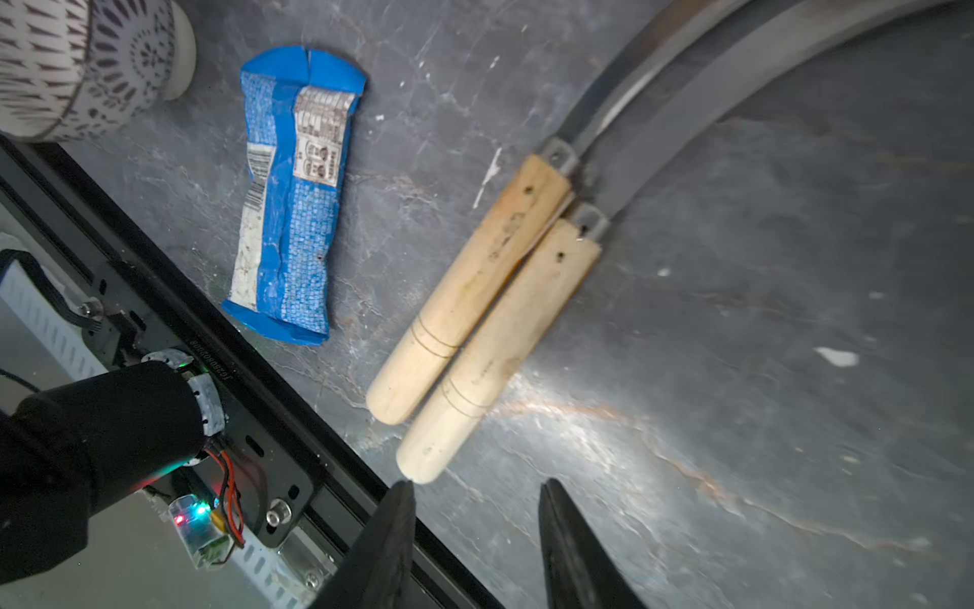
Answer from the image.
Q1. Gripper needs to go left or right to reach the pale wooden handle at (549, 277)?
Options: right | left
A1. right

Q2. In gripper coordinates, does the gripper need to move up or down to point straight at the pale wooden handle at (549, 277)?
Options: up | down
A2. up

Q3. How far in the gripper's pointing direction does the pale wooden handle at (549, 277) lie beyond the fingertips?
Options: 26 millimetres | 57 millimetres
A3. 57 millimetres

